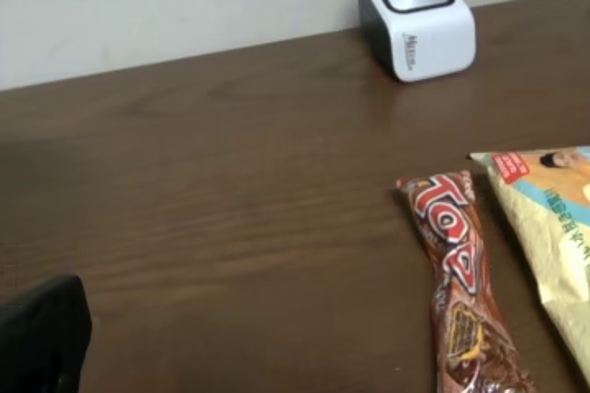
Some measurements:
the red snack packet sideways distance from gripper - right: 6.4cm
Cam-frame gripper up/down to face the red snack packet - down
